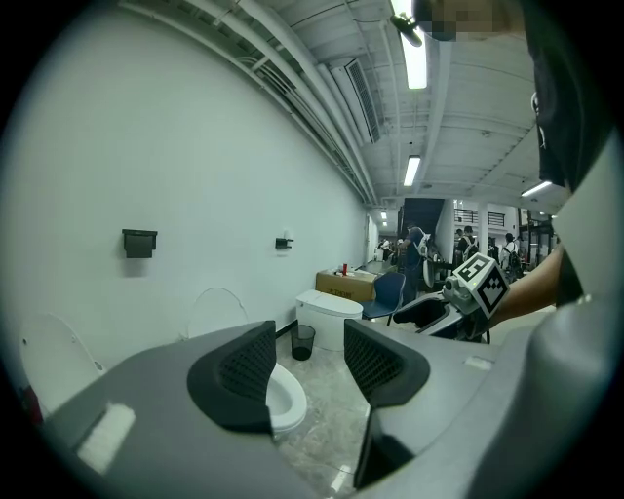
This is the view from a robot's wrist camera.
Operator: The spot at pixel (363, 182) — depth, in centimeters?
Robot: 315.3 centimeters
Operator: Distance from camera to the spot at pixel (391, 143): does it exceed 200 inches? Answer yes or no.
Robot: no
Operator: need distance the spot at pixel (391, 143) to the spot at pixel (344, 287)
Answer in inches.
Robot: 100.3 inches
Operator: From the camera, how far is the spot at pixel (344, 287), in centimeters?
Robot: 193.0 centimeters
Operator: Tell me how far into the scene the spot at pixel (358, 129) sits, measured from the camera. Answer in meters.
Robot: 1.661 meters
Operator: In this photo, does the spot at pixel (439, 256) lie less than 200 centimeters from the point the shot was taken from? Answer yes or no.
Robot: no
